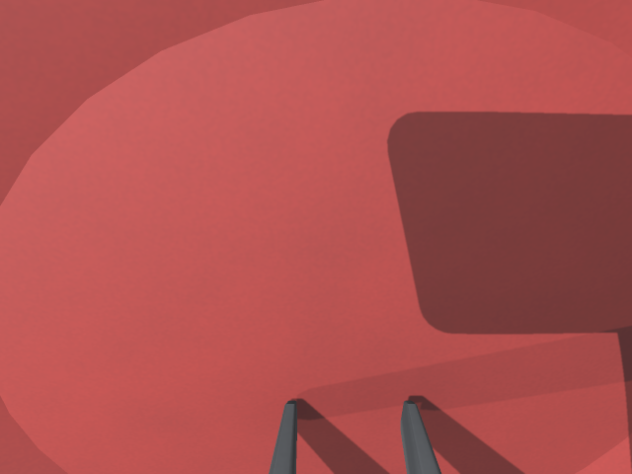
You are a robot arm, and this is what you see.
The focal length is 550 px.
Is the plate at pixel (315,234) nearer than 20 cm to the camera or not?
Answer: yes
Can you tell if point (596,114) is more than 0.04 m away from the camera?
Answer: yes
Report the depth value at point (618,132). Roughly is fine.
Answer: approx. 7 cm
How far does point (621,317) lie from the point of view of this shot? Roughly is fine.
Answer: approx. 10 cm
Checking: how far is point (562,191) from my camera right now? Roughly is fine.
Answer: approx. 8 cm
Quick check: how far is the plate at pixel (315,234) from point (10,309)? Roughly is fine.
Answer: approx. 5 cm
